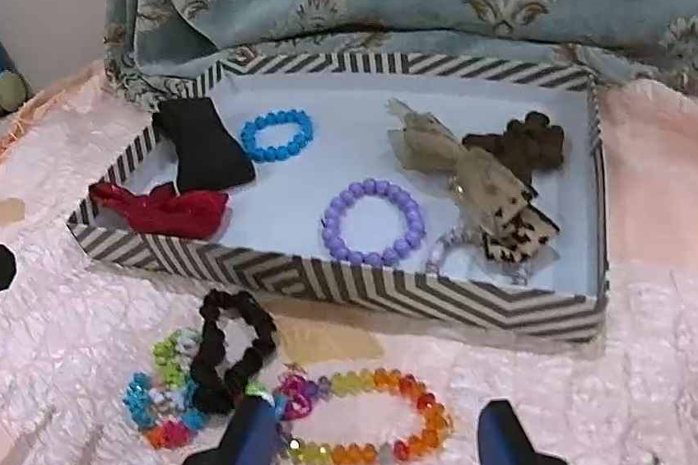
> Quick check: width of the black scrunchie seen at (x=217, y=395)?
3.5 centimetres
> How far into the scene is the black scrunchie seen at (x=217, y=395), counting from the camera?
21.9 centimetres
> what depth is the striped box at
21.6 centimetres
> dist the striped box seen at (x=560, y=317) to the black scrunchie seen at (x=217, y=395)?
16.0 centimetres
